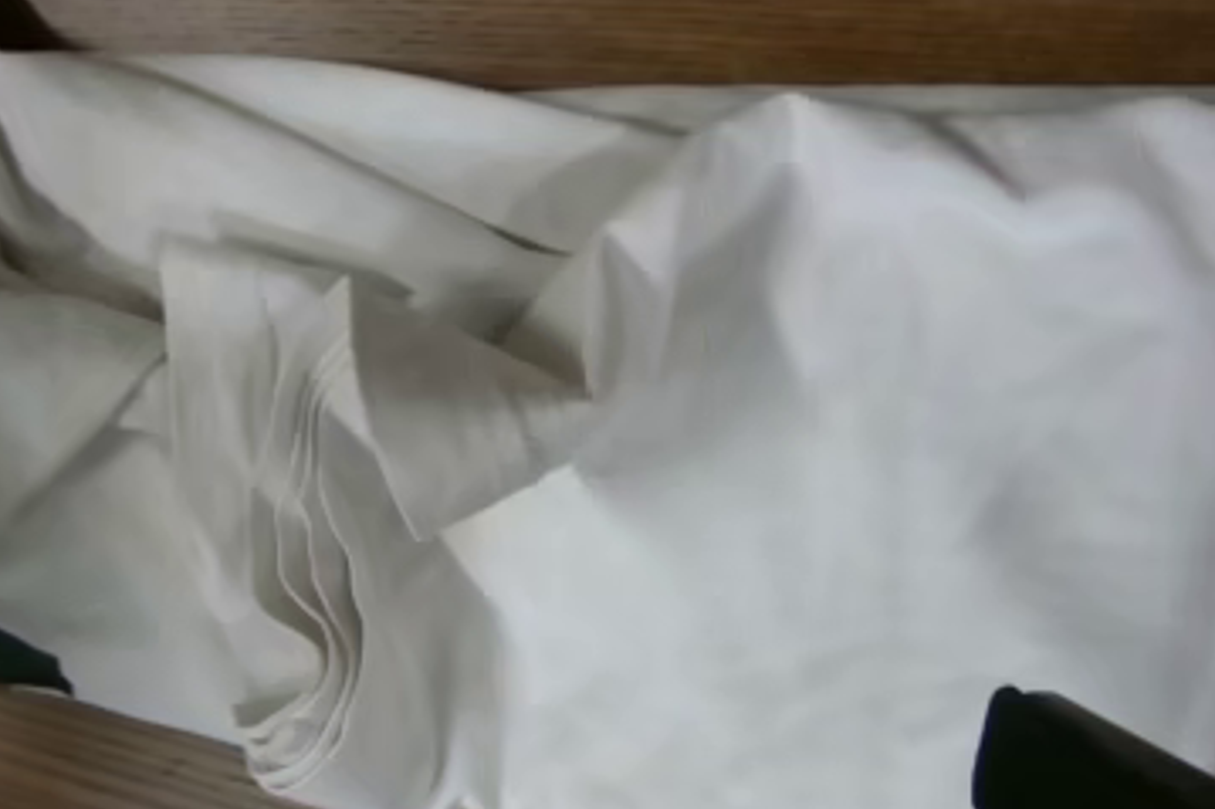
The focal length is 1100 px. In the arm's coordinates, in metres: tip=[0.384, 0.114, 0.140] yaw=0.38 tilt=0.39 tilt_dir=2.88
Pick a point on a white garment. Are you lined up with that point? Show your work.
White garment: pixel (539, 451)
Going straight down, the gripper lands at: (682, 392)
Error right in the image ≈ -0.023 m
Error up in the image ≈ -0.009 m
Image right, in the arm's axes = (cos(yaw), sin(yaw)) = (cos(0.38), sin(0.38)) = (0.929, 0.371)
Image up, in the arm's axes = (-sin(yaw), cos(yaw)) = (-0.371, 0.929)
Move = error right · image right + error up · image up = -0.023 · (0.929, 0.371) + (-0.009) · (-0.371, 0.929) = (-0.018, -0.017) m
Goal = tip + move = (0.384, 0.114) + (-0.018, -0.017) = (0.366, 0.097) m
Length of the move = √((-0.018)² + (-0.017)²) = 0.025 m
Lined up (within 0.02 m)? 0.025 ≥ 0.02, so no
